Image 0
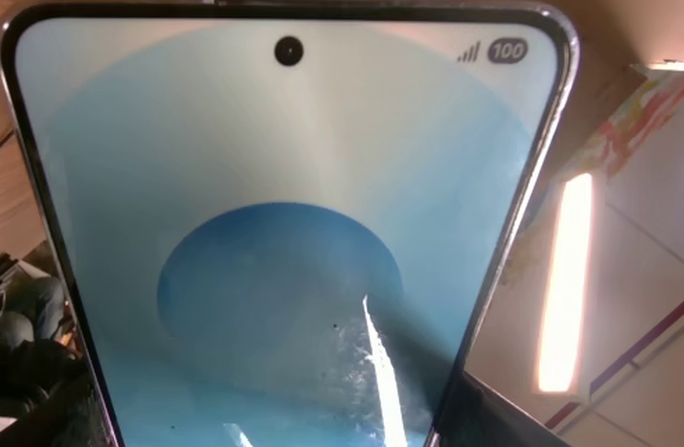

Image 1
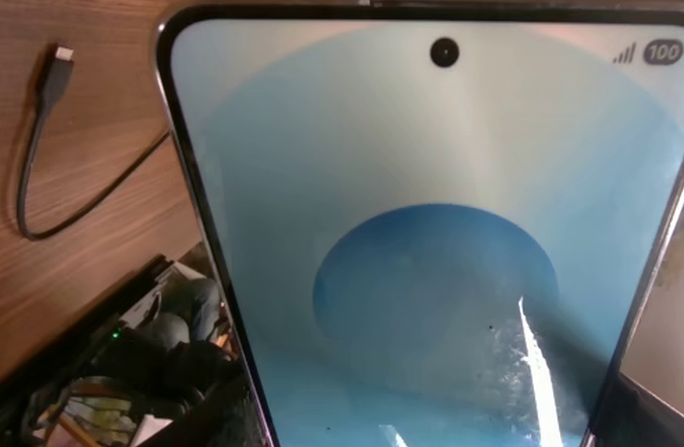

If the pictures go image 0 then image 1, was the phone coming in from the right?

no

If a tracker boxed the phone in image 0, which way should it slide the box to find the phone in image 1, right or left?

right

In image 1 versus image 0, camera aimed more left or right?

left

